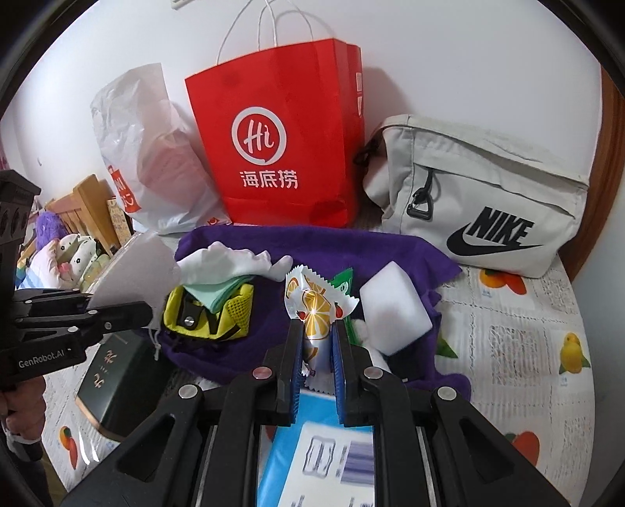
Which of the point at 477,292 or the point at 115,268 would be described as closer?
the point at 115,268

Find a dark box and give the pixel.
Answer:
(117, 374)

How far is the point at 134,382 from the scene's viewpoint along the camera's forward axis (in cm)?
16.3

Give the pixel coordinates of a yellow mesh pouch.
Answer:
(211, 316)

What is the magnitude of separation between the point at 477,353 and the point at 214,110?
1.470 ft

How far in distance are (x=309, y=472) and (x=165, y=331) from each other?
0.213 meters

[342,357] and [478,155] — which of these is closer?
[342,357]

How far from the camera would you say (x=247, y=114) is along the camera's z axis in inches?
10.08

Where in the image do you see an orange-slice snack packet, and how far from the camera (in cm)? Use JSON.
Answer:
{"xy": [312, 312], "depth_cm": 11.3}

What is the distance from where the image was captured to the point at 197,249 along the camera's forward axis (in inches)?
13.03

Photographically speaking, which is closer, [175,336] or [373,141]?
[175,336]

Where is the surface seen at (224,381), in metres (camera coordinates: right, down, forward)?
(-0.082, 0.103, 0.183)

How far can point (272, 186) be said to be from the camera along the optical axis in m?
0.329

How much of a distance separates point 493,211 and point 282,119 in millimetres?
276

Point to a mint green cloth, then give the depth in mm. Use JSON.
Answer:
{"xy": [218, 291], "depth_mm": 246}

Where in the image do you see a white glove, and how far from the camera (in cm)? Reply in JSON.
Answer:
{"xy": [230, 261], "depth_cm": 25.1}

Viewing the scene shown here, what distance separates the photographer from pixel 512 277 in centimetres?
26.5

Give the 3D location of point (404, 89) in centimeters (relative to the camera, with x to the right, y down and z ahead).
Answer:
(13.2, -26.9, 27.7)

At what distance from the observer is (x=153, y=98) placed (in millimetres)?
237

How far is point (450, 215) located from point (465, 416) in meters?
0.252

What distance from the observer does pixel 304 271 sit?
131 mm

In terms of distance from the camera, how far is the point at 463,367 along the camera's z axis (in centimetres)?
19.9

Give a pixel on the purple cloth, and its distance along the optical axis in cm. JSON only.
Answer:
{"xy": [242, 343], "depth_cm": 24.2}
